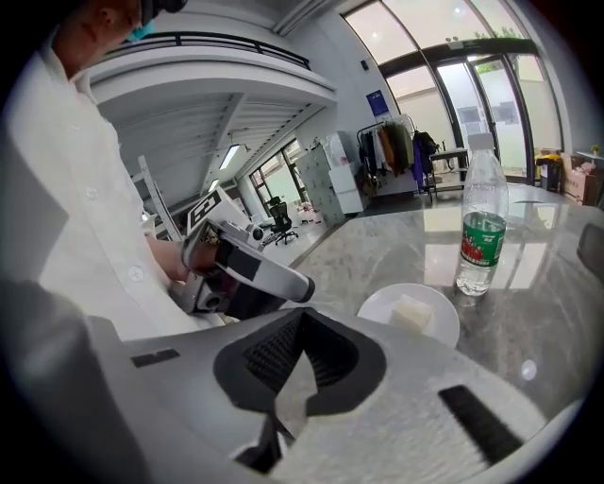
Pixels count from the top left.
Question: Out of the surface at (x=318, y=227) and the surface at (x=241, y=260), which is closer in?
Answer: The surface at (x=241, y=260)

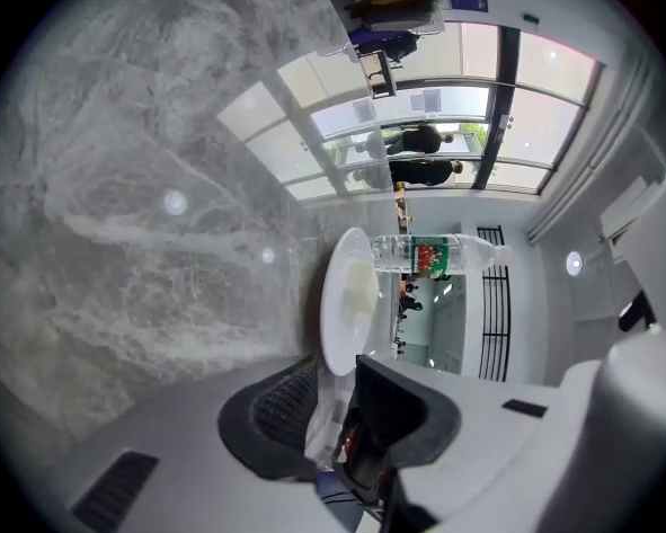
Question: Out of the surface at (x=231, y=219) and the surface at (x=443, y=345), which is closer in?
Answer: The surface at (x=231, y=219)

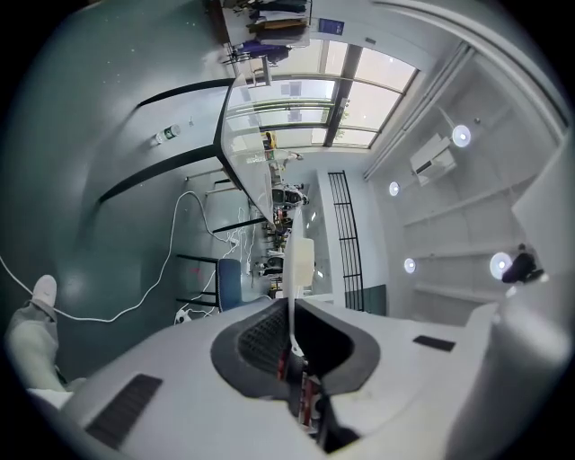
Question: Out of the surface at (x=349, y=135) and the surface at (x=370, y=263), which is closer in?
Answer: The surface at (x=349, y=135)

